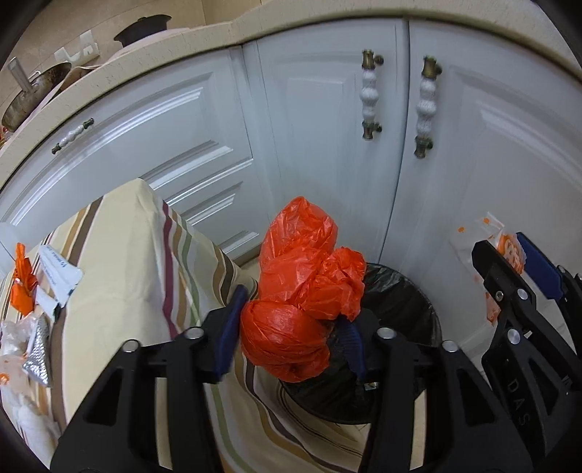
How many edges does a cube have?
Twelve edges.
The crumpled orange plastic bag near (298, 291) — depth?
About 3.7 inches
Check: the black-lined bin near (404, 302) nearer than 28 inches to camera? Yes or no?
Yes
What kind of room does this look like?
It looks like a kitchen with white cabinets and a light countertop.
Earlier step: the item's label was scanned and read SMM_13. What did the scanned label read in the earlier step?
The scanned label read SMM_13.
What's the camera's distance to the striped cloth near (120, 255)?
About 6.1 inches
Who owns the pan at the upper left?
Can't tell from the photo.
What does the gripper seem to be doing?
It seems to be dropping a crumpled orange wrapper into a dark bin.
